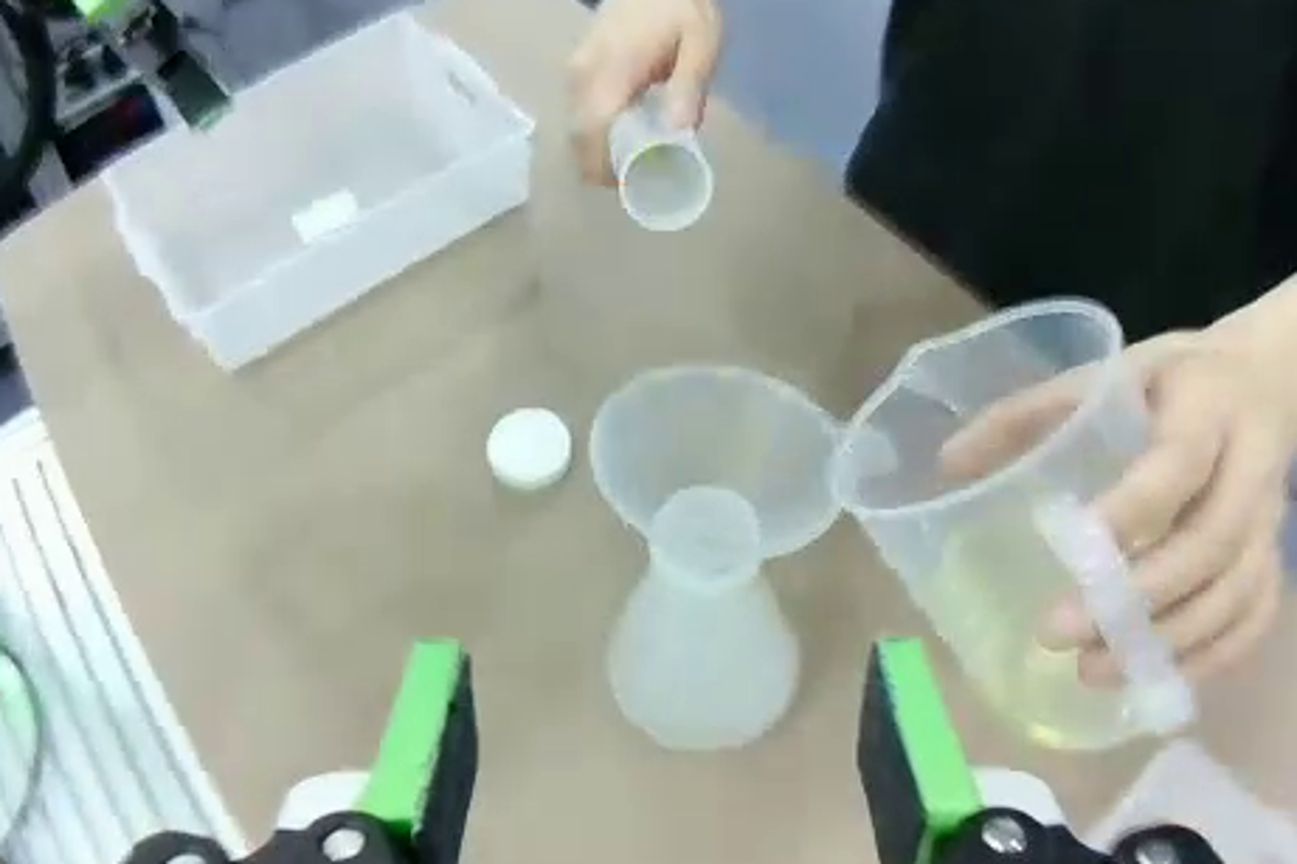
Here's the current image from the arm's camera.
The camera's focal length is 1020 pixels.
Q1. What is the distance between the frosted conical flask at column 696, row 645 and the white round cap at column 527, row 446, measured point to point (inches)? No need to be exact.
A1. 8

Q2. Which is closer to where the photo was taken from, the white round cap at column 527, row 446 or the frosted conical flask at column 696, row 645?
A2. frosted conical flask

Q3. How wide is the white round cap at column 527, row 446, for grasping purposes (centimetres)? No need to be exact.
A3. 5

